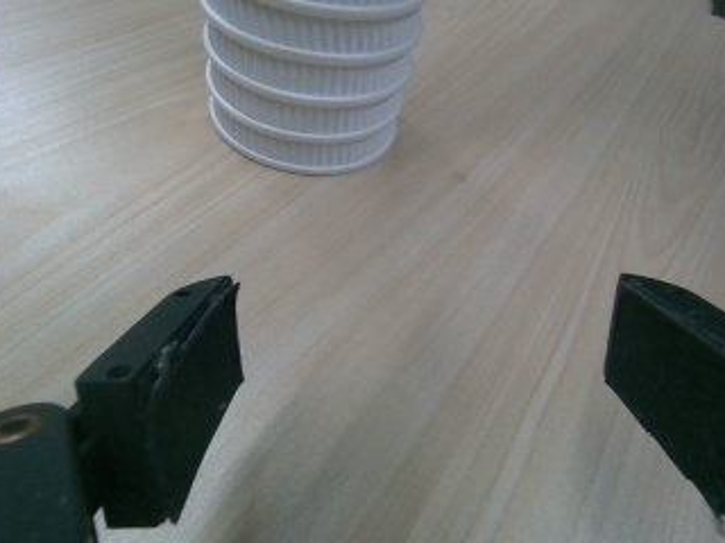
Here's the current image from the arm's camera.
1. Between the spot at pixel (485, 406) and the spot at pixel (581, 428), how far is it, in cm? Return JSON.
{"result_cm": 2.9}
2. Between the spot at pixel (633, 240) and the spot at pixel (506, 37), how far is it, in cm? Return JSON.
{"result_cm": 16.9}
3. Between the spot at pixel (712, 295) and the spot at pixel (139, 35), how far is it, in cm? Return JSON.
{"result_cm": 27.2}
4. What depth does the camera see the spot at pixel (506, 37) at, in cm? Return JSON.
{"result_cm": 30.0}
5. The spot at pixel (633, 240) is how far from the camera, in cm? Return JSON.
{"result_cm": 19.8}
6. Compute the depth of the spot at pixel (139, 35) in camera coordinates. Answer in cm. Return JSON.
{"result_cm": 22.9}
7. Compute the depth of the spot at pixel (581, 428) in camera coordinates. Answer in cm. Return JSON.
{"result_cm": 14.0}
